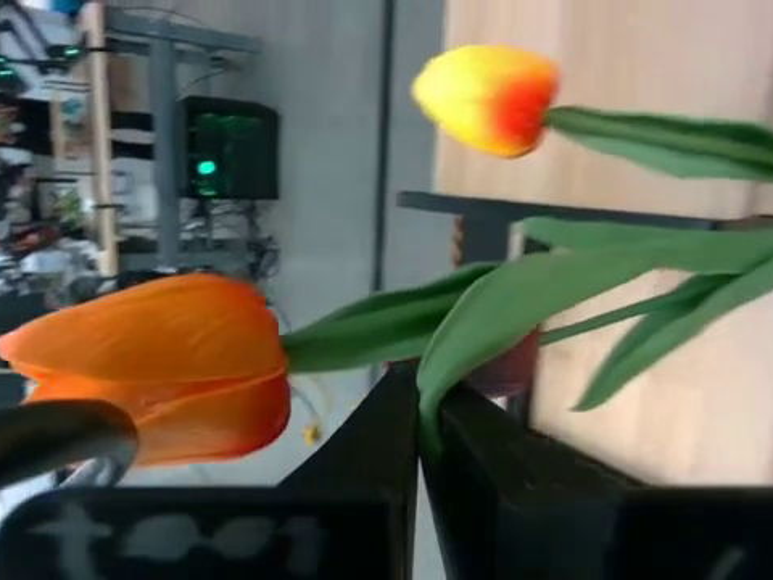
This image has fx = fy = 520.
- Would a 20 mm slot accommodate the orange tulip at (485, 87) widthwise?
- Nope.
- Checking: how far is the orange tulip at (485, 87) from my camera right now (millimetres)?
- 162 mm.
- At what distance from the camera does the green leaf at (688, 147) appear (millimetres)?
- 159 mm.
